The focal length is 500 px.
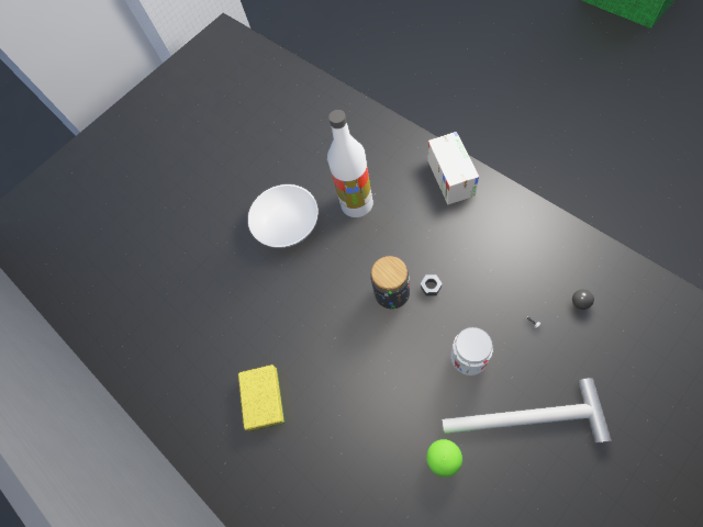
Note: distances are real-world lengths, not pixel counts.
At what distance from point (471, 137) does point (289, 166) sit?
1.022 meters

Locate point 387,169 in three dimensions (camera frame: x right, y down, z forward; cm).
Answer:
(8.6, -22.6, 119.1)

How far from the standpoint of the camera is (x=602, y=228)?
175.6 cm

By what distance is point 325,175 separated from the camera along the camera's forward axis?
3.961 feet

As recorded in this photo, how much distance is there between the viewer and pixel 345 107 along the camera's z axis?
1.288 m

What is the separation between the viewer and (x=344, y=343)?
1028mm

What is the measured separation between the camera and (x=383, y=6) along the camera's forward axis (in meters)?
2.363

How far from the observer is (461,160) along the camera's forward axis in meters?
1.081

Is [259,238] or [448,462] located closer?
[448,462]

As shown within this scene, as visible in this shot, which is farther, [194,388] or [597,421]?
[194,388]

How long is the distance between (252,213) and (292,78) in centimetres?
44.8

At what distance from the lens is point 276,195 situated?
1170 mm

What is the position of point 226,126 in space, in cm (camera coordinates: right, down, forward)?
(-33.0, -36.2, 131.2)

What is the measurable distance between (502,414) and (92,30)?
1.692 metres

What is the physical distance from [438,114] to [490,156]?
29.3 centimetres

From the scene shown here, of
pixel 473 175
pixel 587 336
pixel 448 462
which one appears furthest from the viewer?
pixel 473 175

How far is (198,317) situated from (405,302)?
0.457 m

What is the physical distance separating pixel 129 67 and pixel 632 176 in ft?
6.169

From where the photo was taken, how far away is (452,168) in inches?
42.38

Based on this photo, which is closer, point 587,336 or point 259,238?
point 587,336

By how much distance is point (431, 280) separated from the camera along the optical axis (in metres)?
1.052

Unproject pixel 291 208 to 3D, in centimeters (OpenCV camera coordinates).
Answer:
(-14.2, -13.1, 117.5)

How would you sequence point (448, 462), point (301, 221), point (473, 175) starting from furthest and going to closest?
point (301, 221)
point (473, 175)
point (448, 462)
